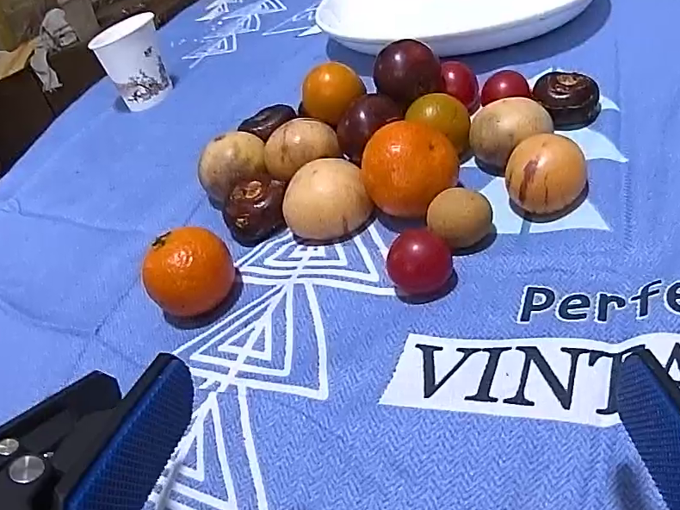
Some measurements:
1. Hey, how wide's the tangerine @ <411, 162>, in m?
About 0.046 m.
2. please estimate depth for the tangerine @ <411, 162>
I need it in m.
0.246 m from the camera.
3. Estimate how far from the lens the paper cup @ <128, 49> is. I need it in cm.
Looks like 44.5 cm.
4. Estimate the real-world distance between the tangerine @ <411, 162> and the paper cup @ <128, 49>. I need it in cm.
I'd say 36.0 cm.
